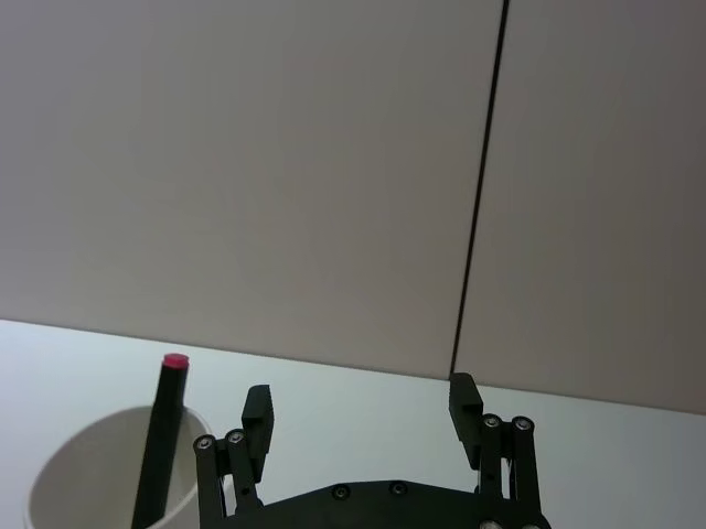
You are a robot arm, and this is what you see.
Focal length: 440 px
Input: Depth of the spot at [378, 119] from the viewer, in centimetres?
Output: Somewhere near 32.5 centimetres.
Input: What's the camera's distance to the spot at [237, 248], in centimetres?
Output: Around 40.7 centimetres.
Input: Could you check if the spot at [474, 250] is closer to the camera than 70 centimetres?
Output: yes
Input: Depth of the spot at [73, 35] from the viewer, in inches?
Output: The depth is 13.3 inches.
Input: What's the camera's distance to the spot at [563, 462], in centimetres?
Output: About 36.1 centimetres.
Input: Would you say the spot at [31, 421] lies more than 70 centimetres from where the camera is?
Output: no
